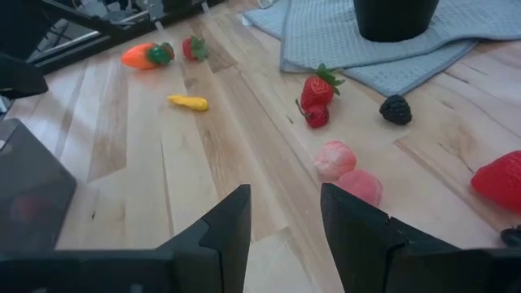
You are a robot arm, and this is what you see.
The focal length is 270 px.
<question>Please compare the grey cloth at <312, 24> and the large strawberry at <319, 90> and say which is nearer to the camera.</question>
<answer>large strawberry</answer>
<question>Looking at the picture, what's the actual width of the dark berry at <395, 109>? Answer in cm. Just the number.</question>
<answer>2.7</answer>
